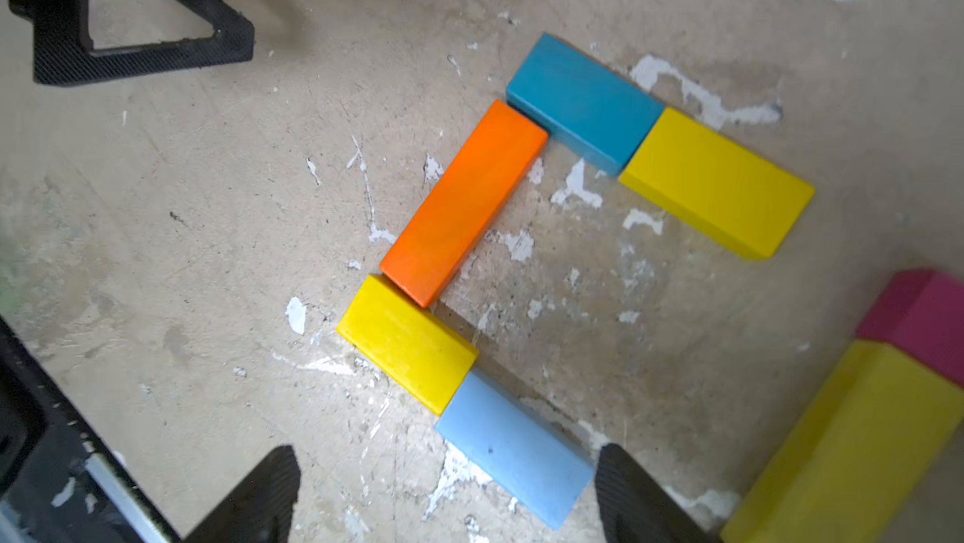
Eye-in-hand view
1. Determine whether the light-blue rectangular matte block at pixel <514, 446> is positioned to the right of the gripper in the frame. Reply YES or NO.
YES
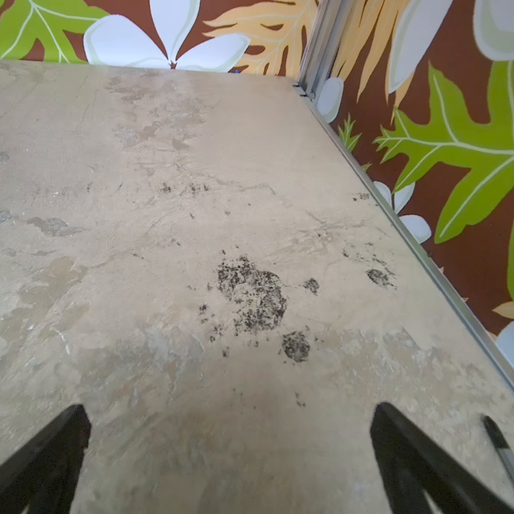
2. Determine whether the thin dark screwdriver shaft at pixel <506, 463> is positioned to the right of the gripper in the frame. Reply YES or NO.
YES
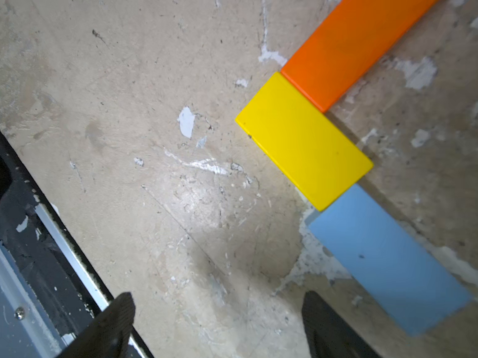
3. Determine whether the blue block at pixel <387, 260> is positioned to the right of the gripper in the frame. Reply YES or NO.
YES
